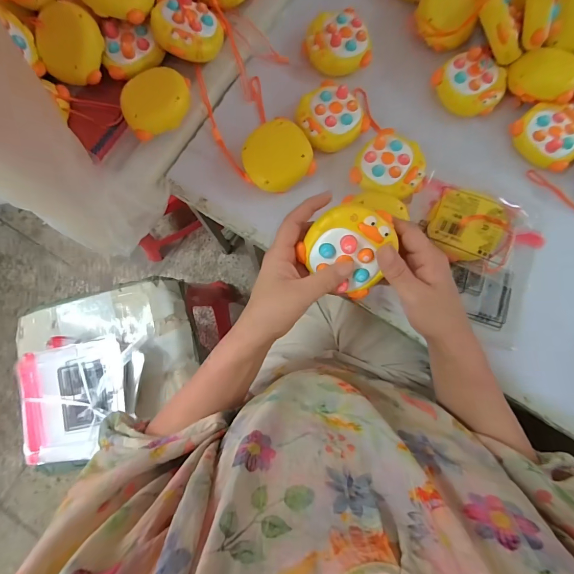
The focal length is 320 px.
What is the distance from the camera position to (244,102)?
0.452 metres

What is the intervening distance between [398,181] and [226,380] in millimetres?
310

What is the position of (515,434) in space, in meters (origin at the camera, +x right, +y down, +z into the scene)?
(0.228, 0.148, 0.322)

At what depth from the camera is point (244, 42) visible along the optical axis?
44.1cm

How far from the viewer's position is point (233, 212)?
0.425 metres

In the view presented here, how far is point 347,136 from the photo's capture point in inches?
16.62

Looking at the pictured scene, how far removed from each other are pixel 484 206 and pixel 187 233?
99.1cm

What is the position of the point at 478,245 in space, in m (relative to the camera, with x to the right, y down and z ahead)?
(0.226, -0.049, 0.382)

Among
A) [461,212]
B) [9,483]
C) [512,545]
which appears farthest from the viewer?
[9,483]

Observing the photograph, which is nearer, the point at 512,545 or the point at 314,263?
the point at 512,545

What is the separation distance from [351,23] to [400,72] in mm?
97

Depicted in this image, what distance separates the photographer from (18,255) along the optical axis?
1.170 m

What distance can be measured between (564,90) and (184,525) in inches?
24.52

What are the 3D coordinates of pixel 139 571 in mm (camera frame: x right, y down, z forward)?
(-87, 167, 190)

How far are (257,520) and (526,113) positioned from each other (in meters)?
0.556

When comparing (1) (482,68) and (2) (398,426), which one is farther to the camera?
(1) (482,68)

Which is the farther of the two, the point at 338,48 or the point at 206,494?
the point at 338,48

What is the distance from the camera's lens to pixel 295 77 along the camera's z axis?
46.0cm

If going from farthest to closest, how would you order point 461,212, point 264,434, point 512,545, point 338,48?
point 338,48 → point 461,212 → point 264,434 → point 512,545

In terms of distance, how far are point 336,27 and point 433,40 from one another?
0.463ft

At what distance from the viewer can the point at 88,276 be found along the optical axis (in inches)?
45.39

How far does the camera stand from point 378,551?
0.205 meters

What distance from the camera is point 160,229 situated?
1187mm
